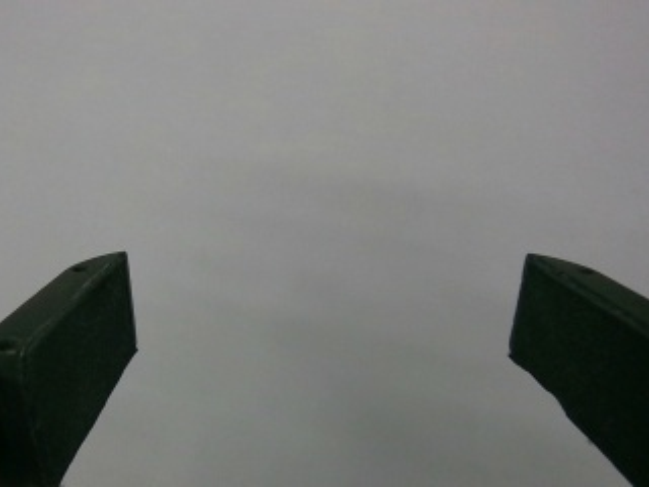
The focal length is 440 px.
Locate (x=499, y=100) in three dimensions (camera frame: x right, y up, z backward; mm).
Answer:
(85, 70, -224)

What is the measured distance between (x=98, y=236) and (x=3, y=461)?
0.391 feet

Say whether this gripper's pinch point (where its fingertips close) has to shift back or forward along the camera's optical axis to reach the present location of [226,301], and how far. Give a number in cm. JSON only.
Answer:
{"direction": "forward", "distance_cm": 4.0}

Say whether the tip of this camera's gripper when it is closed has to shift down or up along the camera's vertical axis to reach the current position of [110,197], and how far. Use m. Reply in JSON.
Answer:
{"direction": "up", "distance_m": 0.025}

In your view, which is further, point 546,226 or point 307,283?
point 546,226

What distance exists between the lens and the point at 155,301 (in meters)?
0.151

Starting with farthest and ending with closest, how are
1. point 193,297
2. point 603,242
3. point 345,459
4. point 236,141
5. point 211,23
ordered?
point 211,23
point 236,141
point 603,242
point 193,297
point 345,459

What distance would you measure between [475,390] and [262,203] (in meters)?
0.102

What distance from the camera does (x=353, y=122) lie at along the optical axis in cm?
20.9

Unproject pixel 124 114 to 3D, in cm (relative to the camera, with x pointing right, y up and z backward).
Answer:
(-9.7, 6.3, -20.5)

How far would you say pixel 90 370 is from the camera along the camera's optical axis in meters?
0.073

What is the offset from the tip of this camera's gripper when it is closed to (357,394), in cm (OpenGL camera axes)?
(1.2, -4.0, -2.5)

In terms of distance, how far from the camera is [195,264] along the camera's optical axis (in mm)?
160

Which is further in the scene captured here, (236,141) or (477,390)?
(236,141)

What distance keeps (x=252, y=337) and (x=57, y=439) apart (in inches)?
3.31

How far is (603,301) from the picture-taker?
3.09 inches

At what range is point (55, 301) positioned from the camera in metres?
0.069

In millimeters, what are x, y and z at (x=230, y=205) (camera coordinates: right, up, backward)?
(-39, 15, -177)

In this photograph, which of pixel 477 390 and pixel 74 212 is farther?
pixel 74 212

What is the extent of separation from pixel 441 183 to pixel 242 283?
3.69 inches

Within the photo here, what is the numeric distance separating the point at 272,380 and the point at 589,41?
0.255m

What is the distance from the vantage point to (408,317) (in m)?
0.154

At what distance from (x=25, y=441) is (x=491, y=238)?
0.528 ft

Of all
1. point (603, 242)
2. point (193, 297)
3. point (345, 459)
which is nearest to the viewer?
point (345, 459)

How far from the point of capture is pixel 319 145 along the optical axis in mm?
200

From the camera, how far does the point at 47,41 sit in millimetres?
238

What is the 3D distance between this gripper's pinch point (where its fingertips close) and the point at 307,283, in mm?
48
